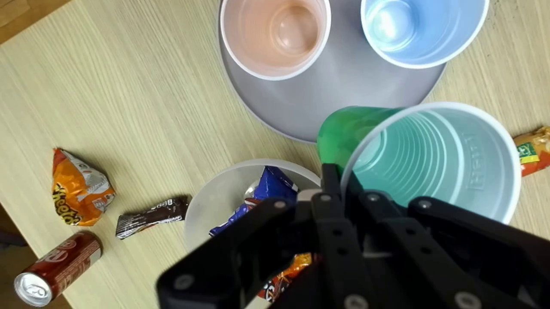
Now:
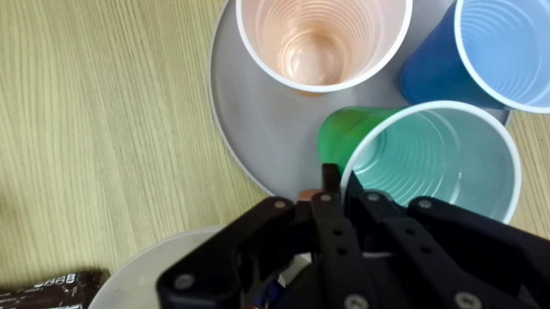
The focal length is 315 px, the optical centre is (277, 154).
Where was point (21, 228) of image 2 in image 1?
[132, 177]
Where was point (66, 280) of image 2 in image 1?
[168, 203]
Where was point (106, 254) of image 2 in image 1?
[186, 185]
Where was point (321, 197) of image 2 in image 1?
on the gripper
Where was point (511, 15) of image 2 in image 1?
out of view
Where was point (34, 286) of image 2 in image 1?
[151, 208]
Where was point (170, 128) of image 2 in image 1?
[204, 98]
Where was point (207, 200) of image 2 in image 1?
[240, 143]
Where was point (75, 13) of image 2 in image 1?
[119, 27]
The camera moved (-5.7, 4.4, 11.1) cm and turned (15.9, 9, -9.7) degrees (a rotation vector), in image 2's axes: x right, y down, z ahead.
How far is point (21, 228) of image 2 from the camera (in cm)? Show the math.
Match in image 1: (132, 177)
Lens distortion: small
With the camera's turn undone = (132, 177) rotated by (-15.9, -9, 9.7) degrees = (47, 242)
Parallax in x = 47 - 21 = 26 px
Pixels from centre = 47 - 277 = -230 px
Depth = (focal length * move right - pixels from centre * move ahead) / parallax = (315 * (-5.7) - (-230) * 11.1) / 26 = (-1795.5 - (-2553)) / 26 = 757.5 / 26 = 29.1 cm
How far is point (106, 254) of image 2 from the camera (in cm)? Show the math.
Match in image 1: (186, 185)
Lens distortion: small
With the camera's turn undone = (186, 185) rotated by (-15.9, -9, 9.7) degrees = (109, 260)
Parallax in y = 260 - 254 = 6 px, too small to triangulate
Estimated depth ~ 29.6 cm
